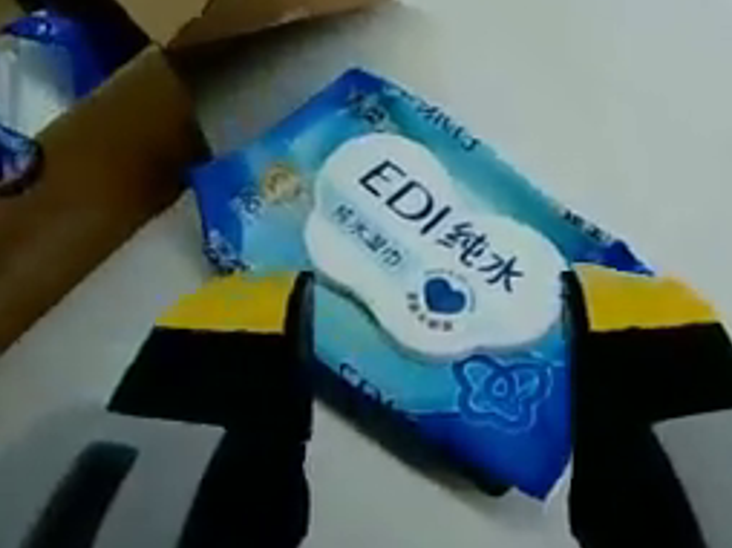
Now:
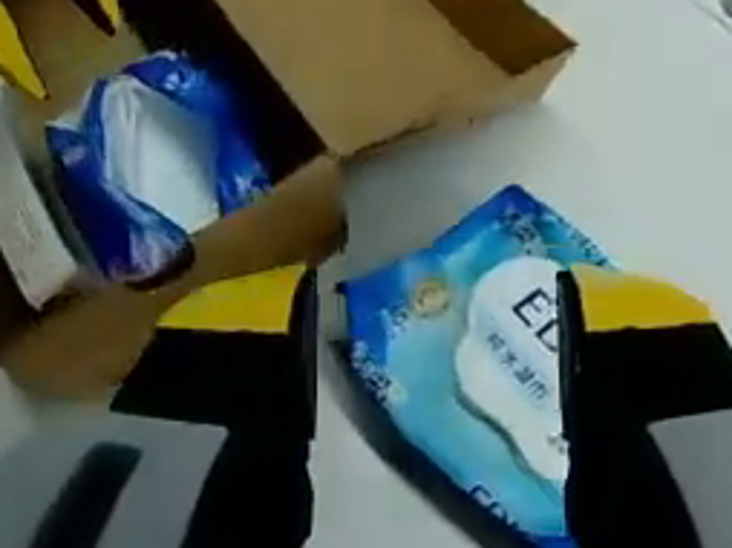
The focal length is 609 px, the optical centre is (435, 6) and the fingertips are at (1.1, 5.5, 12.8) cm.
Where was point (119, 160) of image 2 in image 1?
out of view
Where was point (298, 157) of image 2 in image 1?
[129, 56]
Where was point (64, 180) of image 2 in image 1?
out of view
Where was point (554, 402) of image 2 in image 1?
[410, 272]
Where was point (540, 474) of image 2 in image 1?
[406, 345]
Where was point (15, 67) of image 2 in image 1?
out of view
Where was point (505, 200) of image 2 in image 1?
[348, 84]
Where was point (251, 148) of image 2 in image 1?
[101, 65]
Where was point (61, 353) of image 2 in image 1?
out of view
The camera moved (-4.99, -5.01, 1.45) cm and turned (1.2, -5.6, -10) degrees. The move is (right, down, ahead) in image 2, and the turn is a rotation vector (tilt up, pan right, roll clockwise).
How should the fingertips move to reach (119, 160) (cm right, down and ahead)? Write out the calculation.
In image 1: out of view, so can't triangulate
Depth by eye ≈ 23.0 cm
Right of the camera ≈ -13.5 cm
Down from the camera ≈ 6.6 cm
Offset = (right, down, depth) - fingertips = (-13.5, 6.6, 23.0) - (1.1, 5.5, 12.8) = (-14.6, 1.1, 10.2) cm
Between the fingers? no
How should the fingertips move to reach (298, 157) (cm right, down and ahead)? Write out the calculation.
In image 1: (129, 56)
Lens distortion: large, but it mostly cancels out here
Corrected for the turn = (129, 56) rotated by (-1.2, 5.6, 10) degrees = (195, 20)
Shift in y = 20 - 157 = -137 px
Pixels from centre = 20 - 6 = 14 px
Depth = (focal length · move down - pixels from centre · move ahead) / shift = (609 · (-5.01) - 14 · 1.45) / (-137) = (-3051.09 - 20.3) / (-137) = -3071.39 / (-137) = 22.4 cm
Right of the camera ≈ -5.3 cm
Down from the camera ≈ 5.8 cm
Offset = (right, down, depth) - fingertips = (-5.3, 5.8, 22.4) - (1.1, 5.5, 12.8) = (-6.4, 0.3, 9.6) cm
Between the fingers? no
